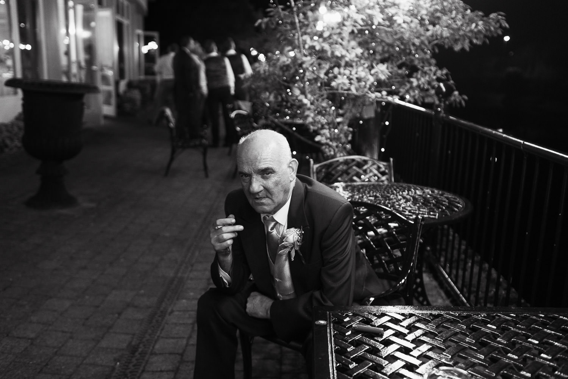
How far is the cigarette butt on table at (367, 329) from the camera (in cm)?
183.1
